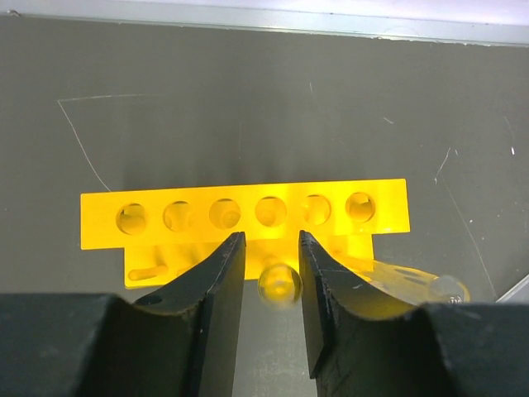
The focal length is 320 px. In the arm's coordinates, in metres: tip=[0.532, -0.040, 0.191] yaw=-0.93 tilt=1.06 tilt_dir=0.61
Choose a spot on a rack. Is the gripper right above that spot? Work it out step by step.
Rack: at (248, 213)
Spot straight below the gripper: (262, 250)
Error right in the picture: about -0.012 m
Error up in the picture: about 0.023 m
Picture right, in the arm's axes = (cos(yaw), sin(yaw)) = (cos(-0.93), sin(-0.93)) = (0.598, -0.802)
Picture up, in the arm's axes = (-sin(yaw), cos(yaw)) = (0.802, 0.598)
Move = error right * picture right + error up * picture up = -0.012 * (0.598, -0.802) + 0.023 * (0.802, 0.598) = (0.011, 0.023) m
New position = tip + move = (0.532, -0.040) + (0.011, 0.023) = (0.543, -0.017) m
Length of the move = sqrt(0.011^2 + 0.023^2) = 0.025 m
Lined up (within 0.02 m)? 0.025 >= 0.02, so no
